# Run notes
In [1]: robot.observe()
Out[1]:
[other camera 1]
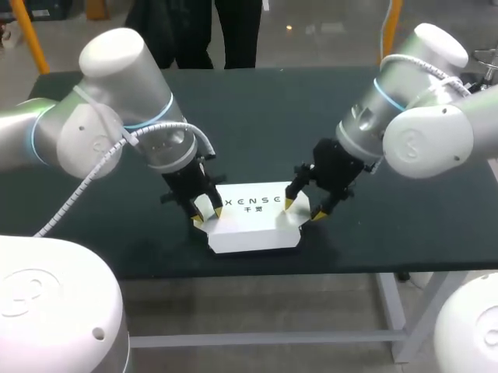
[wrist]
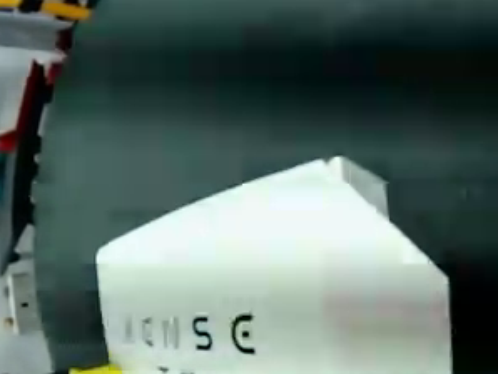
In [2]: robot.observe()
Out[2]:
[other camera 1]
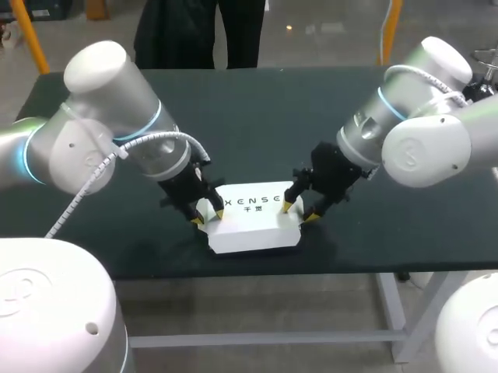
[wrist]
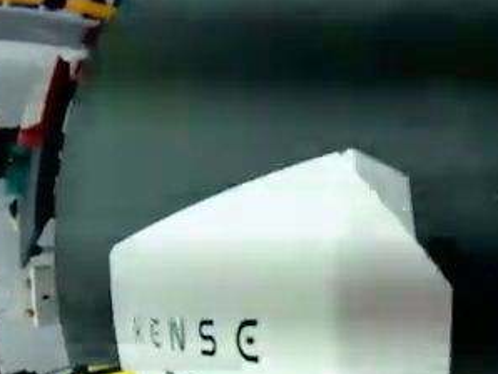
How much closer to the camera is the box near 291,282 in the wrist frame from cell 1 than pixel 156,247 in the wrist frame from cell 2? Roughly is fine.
6 cm
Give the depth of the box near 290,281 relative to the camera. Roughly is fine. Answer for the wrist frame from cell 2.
10 cm
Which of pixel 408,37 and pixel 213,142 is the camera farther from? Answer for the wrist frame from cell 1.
Pixel 213,142
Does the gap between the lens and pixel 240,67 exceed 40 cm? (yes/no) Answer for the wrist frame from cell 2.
No
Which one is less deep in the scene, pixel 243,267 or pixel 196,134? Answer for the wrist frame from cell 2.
Pixel 243,267
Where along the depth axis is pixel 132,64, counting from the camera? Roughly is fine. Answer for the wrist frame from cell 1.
36 cm
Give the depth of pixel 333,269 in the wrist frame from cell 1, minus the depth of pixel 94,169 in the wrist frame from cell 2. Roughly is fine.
-36 cm
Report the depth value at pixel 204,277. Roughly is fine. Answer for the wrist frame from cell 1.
15 cm
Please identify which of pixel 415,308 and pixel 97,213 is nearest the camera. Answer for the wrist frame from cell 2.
Pixel 415,308
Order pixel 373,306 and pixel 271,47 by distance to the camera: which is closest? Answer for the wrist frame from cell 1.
Pixel 373,306
